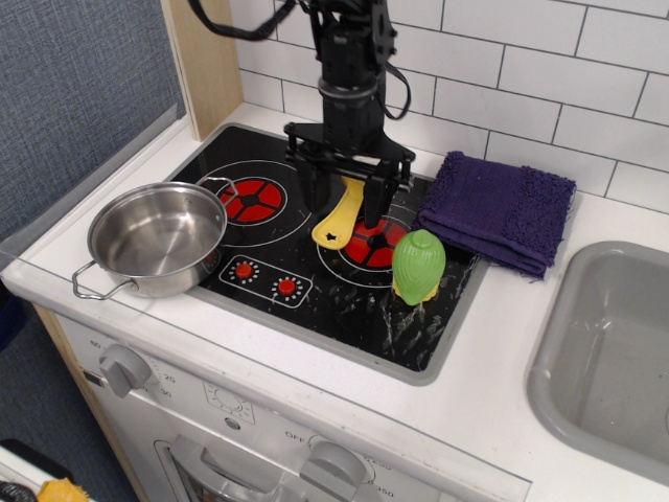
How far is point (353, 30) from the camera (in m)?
0.408
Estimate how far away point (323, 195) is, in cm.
50.6
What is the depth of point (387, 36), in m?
0.412
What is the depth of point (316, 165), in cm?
47.2
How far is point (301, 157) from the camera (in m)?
0.470
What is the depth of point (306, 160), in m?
0.469
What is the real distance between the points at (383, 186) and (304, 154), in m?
0.066
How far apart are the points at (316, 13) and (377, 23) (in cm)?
4.1
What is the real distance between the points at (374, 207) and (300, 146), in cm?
7.5
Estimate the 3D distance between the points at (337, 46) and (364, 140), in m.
0.072
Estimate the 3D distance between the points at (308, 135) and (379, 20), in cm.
10.3
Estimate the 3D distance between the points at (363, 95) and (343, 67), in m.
0.022
